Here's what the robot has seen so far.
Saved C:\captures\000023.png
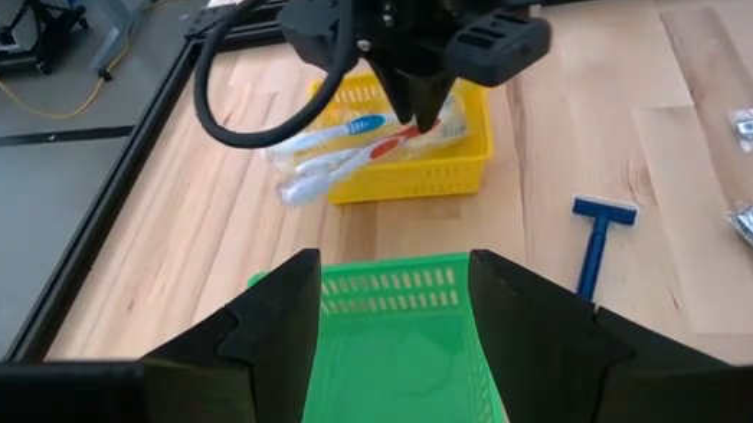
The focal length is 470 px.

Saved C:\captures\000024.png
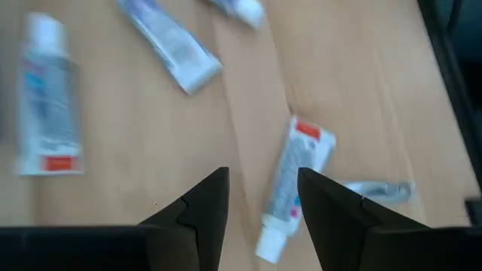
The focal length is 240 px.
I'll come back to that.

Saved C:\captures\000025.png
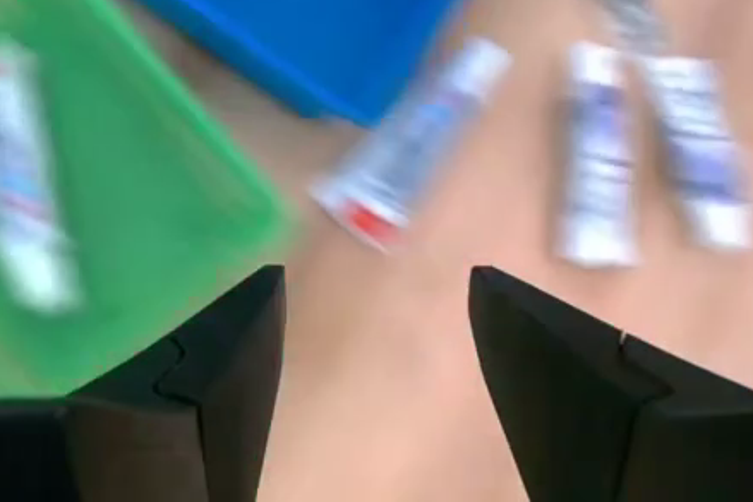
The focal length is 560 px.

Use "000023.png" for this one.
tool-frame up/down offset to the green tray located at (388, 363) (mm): down: 159
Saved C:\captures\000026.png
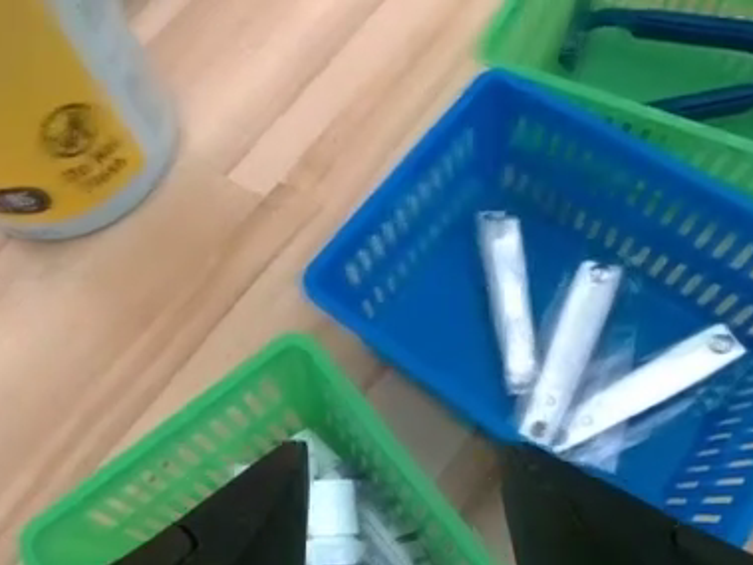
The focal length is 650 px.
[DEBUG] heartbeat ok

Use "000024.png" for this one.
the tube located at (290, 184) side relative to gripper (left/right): right
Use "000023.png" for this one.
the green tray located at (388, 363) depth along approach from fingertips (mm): 158
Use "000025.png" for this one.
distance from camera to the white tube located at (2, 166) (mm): 197
